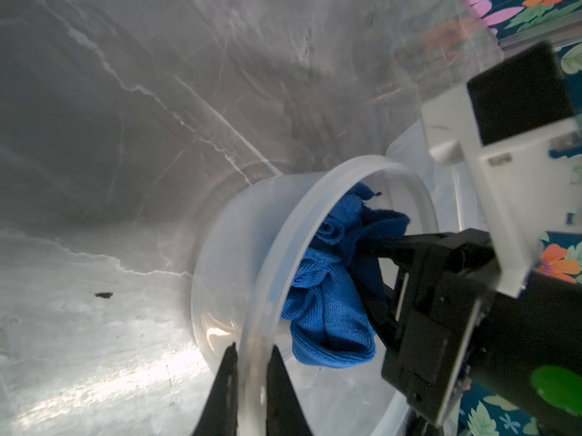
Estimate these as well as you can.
Prompt: Sideways adjustment for the blue cloth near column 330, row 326?
A) 40 millimetres right
B) 40 millimetres left
Response: A

Prompt: What is the remaining forward travel for the fingers to reach the blue cloth?
A) 33 millimetres
B) 15 millimetres
C) 7 millimetres
Response: A

